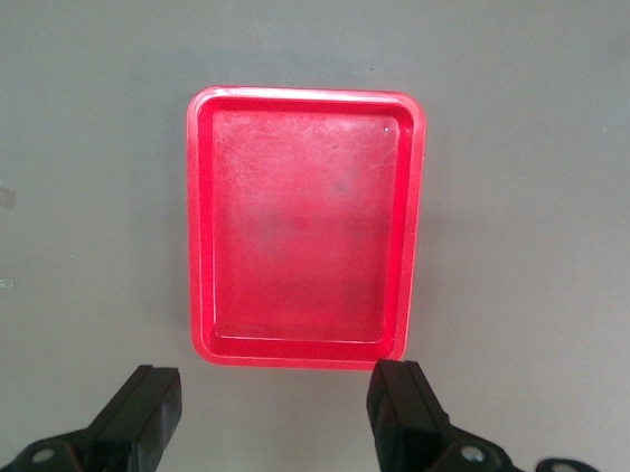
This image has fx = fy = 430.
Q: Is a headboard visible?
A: no
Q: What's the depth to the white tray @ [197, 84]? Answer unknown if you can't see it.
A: unknown
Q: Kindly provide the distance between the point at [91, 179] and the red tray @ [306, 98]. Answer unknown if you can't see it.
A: 27.7 centimeters
